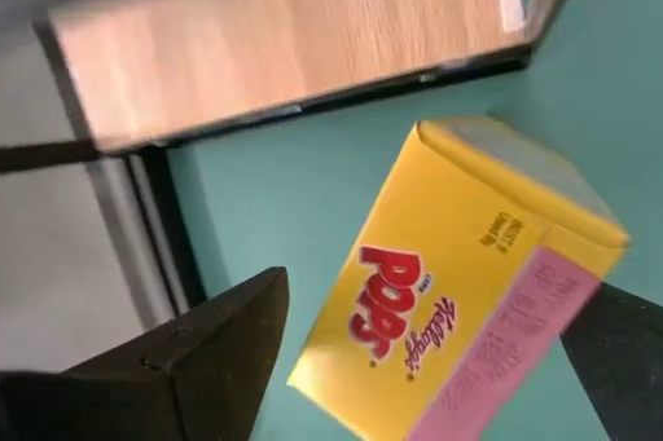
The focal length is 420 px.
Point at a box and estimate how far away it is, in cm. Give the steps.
Location: (481, 316)
Endpoints: (357, 239), (549, 345)
Size in pixels = √((549 − 357)² + (345 − 239)²) = 219 px
Real size ≈ 4.2 cm
Depth = focal length × real size ÷ size in pixels = 420 × 4.2 ÷ 219 = 8.1 cm
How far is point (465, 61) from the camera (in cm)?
15.1
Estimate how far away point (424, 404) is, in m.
0.088
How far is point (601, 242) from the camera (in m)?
0.071
